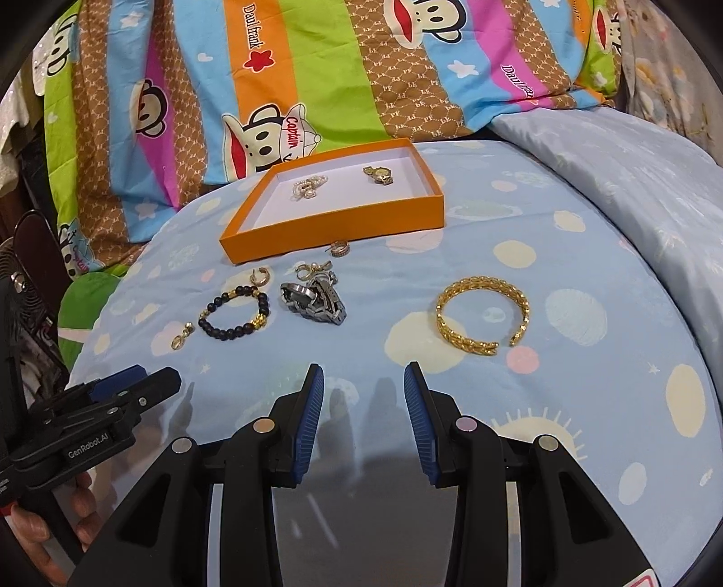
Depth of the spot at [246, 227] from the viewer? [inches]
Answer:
roughly 11.3 in
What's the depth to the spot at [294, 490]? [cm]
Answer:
roughly 11.6 cm
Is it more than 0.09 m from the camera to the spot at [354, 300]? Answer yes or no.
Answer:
yes
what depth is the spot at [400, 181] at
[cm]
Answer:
roughly 31.0 cm
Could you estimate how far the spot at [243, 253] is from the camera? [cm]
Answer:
roughly 24.9 cm
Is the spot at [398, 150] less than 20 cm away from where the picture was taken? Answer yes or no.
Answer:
no
